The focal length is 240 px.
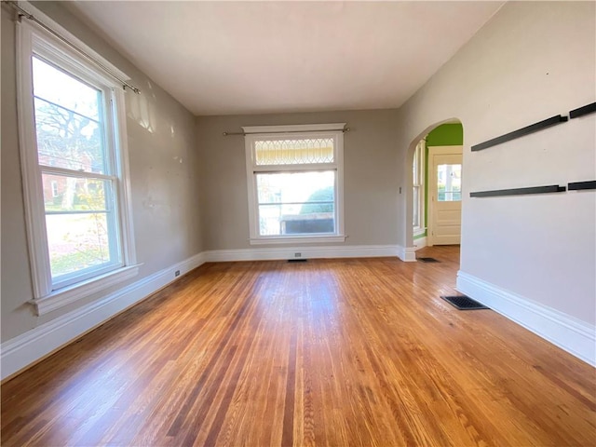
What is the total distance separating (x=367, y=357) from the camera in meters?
1.63

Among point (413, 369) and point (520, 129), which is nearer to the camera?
point (413, 369)

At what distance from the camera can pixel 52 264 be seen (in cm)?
186

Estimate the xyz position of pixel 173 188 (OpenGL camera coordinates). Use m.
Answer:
(-1.85, 0.52, -3.60)

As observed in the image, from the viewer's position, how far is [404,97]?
3.84 m

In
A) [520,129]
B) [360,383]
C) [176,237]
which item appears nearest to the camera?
[360,383]

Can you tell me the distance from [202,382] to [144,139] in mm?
2760

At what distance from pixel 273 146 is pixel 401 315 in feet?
11.5

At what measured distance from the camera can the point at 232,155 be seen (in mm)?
4508

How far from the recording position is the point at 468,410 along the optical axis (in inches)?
46.7

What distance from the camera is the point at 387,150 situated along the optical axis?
4457 millimetres

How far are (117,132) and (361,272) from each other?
11.4 ft

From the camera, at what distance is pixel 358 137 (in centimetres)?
444

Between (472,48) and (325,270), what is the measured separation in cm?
314

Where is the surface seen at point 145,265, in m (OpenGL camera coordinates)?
(-1.81, -0.50, -2.87)

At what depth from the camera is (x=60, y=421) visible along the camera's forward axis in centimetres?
119

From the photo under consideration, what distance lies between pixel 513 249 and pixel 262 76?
3.25 m

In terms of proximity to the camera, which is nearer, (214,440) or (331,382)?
(214,440)

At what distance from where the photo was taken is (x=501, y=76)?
2.07 m

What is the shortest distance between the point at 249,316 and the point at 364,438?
4.81ft

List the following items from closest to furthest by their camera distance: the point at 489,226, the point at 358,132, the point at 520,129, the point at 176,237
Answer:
the point at 520,129
the point at 489,226
the point at 176,237
the point at 358,132

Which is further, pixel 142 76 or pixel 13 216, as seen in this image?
pixel 142 76

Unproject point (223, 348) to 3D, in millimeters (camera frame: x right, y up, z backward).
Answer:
(-552, -923, -1777)
